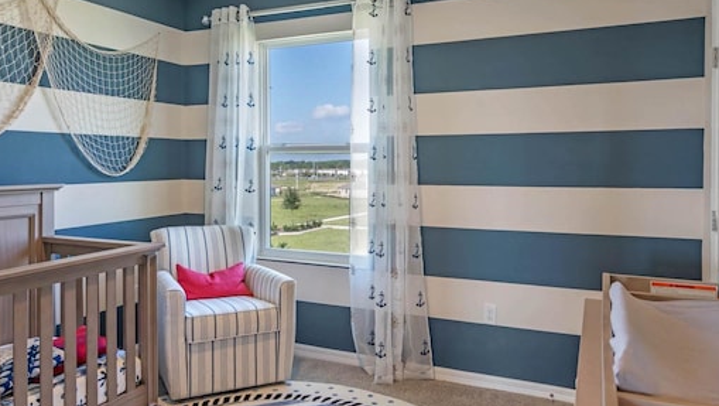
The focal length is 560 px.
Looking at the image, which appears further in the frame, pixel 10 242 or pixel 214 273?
pixel 214 273

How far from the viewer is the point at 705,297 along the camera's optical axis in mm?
1852

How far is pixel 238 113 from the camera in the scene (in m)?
3.59

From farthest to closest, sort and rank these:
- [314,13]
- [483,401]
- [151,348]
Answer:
[314,13], [483,401], [151,348]

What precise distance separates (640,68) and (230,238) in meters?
2.41

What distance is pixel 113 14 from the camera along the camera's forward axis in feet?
10.7

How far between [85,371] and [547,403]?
2.23 m

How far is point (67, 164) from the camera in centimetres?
300

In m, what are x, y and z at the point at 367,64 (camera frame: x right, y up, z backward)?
(0.05, 0.81, -3.28)

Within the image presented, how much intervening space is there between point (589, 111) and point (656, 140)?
13.1 inches

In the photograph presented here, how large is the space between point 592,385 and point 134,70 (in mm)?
3202

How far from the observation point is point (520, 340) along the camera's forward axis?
307cm

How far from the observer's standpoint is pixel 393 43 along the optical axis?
320 centimetres

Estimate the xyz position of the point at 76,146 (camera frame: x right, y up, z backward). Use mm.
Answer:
(-1581, 317, -3040)

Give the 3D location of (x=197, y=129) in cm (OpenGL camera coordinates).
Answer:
(-113, 51, -384)

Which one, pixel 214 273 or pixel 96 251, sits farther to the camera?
pixel 214 273

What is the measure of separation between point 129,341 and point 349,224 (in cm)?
146

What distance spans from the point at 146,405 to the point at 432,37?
241 centimetres

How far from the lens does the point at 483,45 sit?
3.08m

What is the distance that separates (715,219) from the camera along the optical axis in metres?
2.46

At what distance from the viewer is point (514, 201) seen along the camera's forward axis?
3.04m

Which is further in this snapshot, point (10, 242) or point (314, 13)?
point (314, 13)

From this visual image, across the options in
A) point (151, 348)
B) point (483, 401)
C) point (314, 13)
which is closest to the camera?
point (151, 348)
